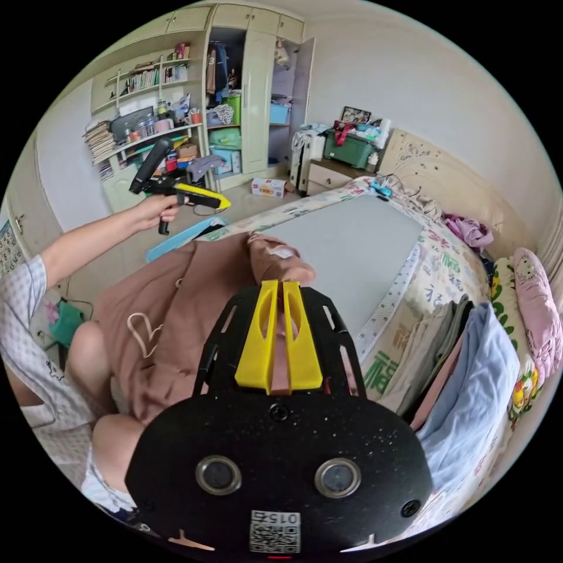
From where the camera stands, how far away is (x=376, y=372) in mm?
353

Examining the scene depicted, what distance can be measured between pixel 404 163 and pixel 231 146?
219.7cm

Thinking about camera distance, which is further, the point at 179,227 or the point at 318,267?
the point at 179,227

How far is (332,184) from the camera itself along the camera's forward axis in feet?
5.086

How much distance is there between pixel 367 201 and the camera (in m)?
1.007

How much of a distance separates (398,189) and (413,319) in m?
1.448

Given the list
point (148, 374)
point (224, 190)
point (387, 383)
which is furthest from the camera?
point (224, 190)

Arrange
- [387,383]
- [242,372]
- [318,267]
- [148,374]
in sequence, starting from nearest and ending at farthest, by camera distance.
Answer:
[242,372], [148,374], [387,383], [318,267]

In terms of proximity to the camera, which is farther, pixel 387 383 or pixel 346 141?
pixel 346 141

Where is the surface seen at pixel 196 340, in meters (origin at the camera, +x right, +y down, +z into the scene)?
(-0.190, 0.125, 0.327)

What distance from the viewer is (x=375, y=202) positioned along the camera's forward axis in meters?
1.025

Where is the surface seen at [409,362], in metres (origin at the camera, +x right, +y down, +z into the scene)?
(0.355, 0.217, 0.348)

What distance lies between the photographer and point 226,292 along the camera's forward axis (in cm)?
41.7

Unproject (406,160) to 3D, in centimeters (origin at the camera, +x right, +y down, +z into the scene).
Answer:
(138.3, -137.1, 120.3)

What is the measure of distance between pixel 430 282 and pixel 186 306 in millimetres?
936

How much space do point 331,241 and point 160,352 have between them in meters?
0.676

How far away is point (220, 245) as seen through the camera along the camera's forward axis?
0.530 m

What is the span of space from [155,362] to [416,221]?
1.590 meters

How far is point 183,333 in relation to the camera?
33.1 centimetres

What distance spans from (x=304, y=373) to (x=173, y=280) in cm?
49.8

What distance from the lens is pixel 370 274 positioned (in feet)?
1.804

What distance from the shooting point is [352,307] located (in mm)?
461

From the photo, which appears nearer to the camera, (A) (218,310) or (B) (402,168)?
(A) (218,310)
